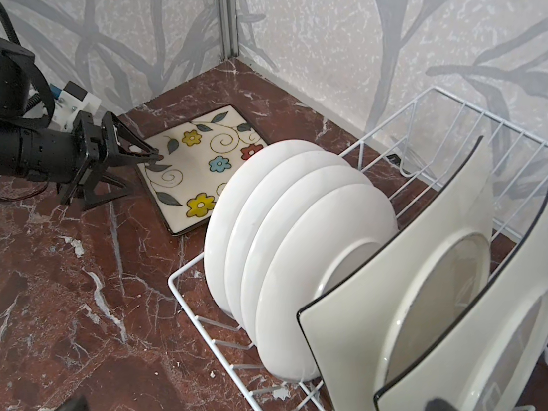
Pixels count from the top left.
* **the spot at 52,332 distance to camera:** 39.5 centimeters
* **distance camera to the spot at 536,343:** 28.6 centimeters
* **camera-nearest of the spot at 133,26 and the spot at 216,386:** The spot at 216,386
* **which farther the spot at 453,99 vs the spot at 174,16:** The spot at 174,16
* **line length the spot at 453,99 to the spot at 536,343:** 32.3 centimeters
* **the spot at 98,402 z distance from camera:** 35.2 centimeters
